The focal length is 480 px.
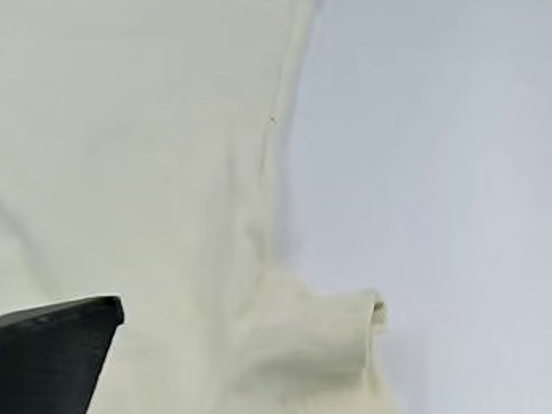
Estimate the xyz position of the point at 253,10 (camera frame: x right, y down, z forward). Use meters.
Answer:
(-0.012, -0.121, 0.330)

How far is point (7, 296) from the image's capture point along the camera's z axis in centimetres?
19.6

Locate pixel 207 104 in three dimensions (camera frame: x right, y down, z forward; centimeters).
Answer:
(-3.4, -5.2, 27.0)

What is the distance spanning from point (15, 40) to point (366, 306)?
0.887ft

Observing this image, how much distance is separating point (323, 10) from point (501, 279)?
21.8cm

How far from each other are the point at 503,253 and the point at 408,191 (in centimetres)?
5.2

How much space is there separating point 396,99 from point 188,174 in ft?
0.375

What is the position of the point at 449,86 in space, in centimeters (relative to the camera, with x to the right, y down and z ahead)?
(9.4, -6.5, 26.3)

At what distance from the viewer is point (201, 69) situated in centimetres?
29.2

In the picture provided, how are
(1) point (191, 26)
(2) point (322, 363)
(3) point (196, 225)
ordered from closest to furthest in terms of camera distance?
1. (2) point (322, 363)
2. (3) point (196, 225)
3. (1) point (191, 26)

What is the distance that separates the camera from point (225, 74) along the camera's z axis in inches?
11.29

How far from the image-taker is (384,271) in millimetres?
185

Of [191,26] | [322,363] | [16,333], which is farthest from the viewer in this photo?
[191,26]

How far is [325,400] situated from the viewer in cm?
14.9

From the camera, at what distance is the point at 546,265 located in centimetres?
17.9

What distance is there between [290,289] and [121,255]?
0.071m

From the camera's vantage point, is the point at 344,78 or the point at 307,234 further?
the point at 344,78

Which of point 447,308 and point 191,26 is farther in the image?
point 191,26

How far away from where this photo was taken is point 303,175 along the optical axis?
229 millimetres

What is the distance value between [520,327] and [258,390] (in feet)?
0.317

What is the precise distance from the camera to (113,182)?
23.7 cm

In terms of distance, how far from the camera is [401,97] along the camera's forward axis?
0.261 meters

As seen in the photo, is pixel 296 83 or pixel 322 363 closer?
pixel 322 363
